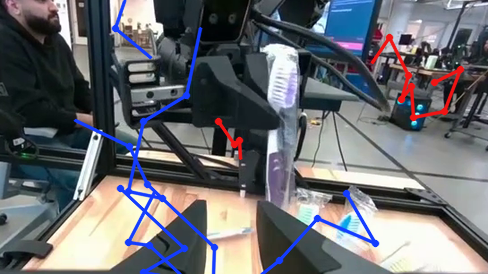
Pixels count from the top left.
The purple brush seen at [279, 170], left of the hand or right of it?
Right

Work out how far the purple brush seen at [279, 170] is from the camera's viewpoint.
Around 20.2 centimetres

